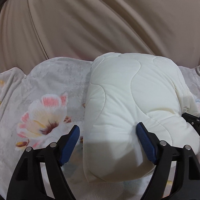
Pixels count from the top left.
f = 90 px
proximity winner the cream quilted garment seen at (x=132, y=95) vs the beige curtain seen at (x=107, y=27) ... The cream quilted garment.
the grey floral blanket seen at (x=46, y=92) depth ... 29.1 centimeters.
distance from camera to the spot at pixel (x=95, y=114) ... 12.2 centimeters.
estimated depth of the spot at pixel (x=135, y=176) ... 7.6 centimeters.
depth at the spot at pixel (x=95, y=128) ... 11.2 centimeters.
